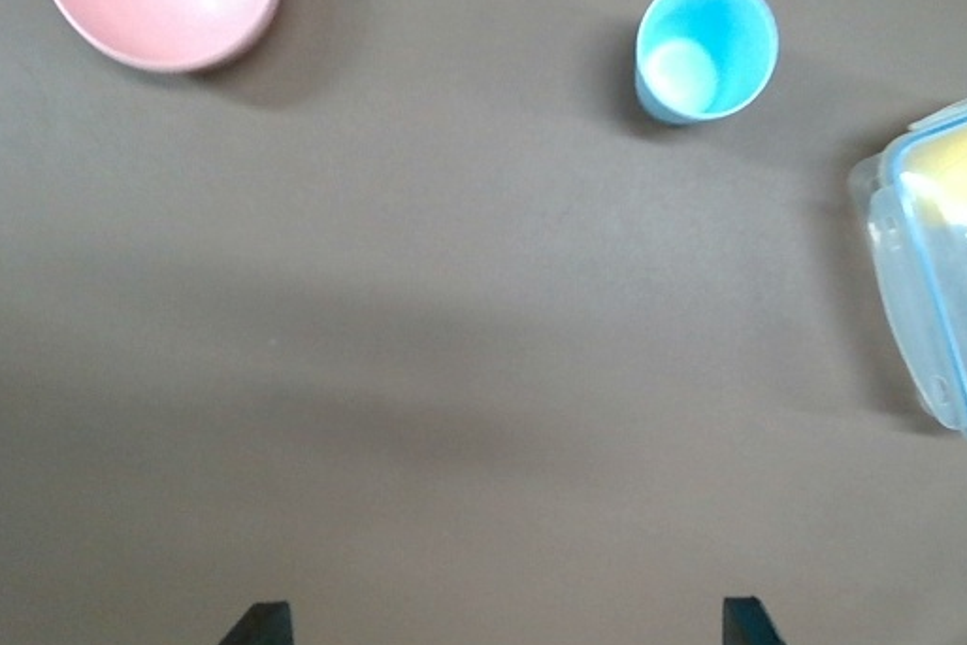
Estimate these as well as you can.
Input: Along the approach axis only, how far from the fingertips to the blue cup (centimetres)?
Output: 31.4cm
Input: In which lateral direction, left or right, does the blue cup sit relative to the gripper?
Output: Right
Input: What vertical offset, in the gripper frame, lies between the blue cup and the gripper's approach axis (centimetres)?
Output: Up 21.7cm
